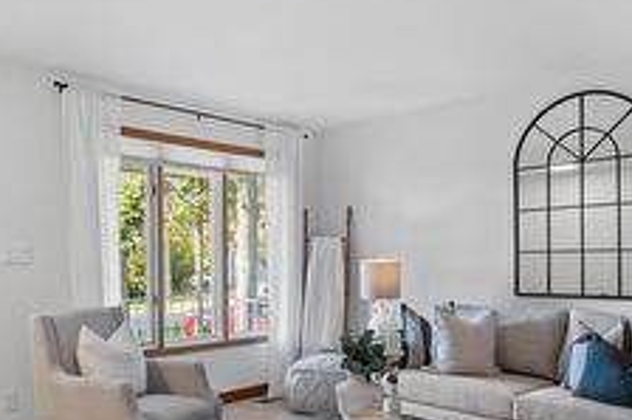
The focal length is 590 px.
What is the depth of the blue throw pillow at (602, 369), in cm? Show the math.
Edge pixels: (598, 334), (598, 402)
Real size ≈ 33.9 cm
Size in pixels = 402 - 334 = 68 px
Distance from the camera = focal length × real size / size in pixels = 590 × 33.9 / 68 = 294.1 cm
